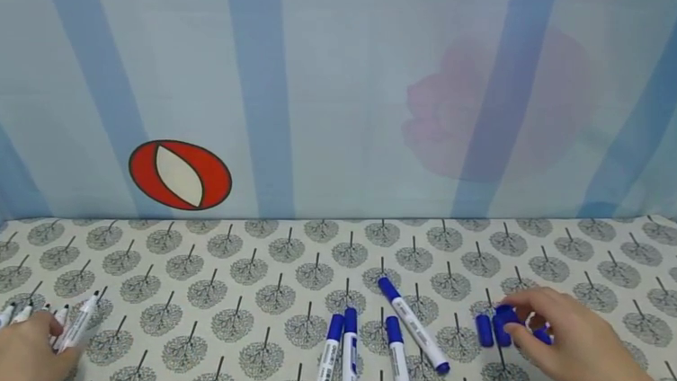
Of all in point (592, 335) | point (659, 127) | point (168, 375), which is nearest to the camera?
point (592, 335)

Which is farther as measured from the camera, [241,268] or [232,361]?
[241,268]

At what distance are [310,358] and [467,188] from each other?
0.34m

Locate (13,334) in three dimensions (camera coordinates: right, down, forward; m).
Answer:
(-0.292, 0.143, 0.402)

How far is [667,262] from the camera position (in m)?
0.65

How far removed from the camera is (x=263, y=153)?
613 millimetres

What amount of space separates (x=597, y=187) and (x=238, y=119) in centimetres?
50.9

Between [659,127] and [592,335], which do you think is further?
[659,127]

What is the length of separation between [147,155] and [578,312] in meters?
0.54

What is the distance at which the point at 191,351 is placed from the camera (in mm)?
513

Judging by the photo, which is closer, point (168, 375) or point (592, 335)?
point (592, 335)

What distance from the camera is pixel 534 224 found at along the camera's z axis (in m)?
0.70

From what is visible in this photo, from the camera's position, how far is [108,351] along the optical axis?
508 mm

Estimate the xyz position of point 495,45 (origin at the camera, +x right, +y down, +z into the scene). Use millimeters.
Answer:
(170, -174, 516)

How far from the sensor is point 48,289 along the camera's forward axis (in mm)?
572

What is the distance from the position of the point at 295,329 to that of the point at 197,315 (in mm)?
121

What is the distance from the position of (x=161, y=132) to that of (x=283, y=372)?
14.22 inches

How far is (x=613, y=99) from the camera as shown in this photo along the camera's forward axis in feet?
1.87

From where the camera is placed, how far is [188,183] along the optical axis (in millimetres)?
649

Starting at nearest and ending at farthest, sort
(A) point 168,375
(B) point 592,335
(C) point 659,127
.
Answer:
(B) point 592,335 → (A) point 168,375 → (C) point 659,127

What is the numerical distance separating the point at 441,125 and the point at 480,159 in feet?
0.27

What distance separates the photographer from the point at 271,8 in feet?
1.60

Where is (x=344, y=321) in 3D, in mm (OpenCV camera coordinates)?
(6, 170, 543)
